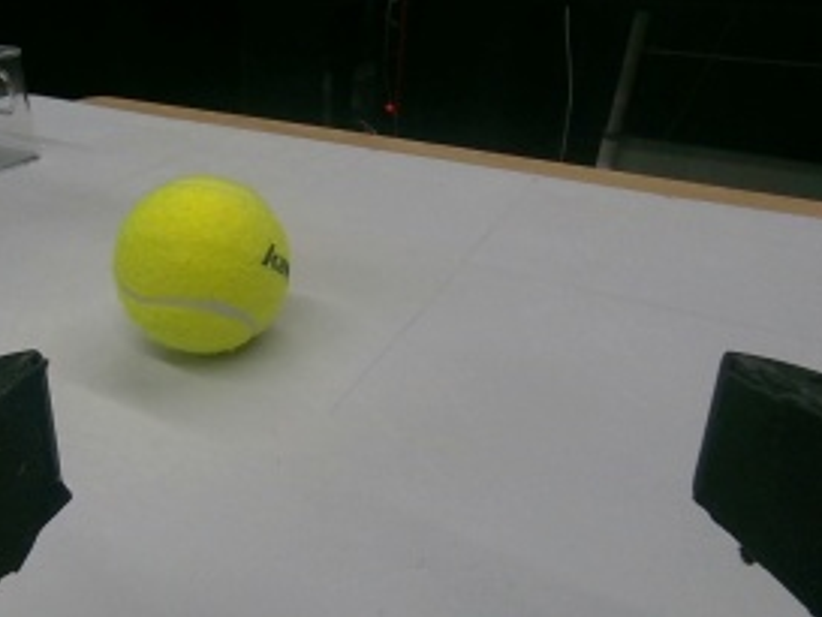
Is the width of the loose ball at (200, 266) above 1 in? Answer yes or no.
yes
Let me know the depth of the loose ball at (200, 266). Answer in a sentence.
Looking through the camera, the loose ball at (200, 266) is about 22 cm away.
